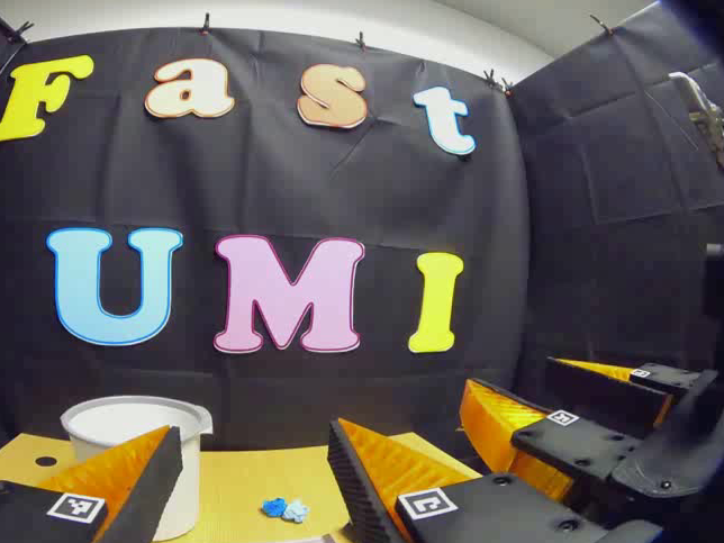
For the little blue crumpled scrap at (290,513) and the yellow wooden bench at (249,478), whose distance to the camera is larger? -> The yellow wooden bench.
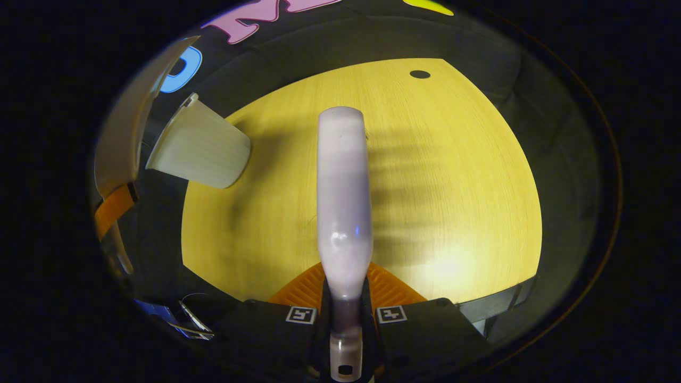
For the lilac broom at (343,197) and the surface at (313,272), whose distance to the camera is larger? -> The surface at (313,272).
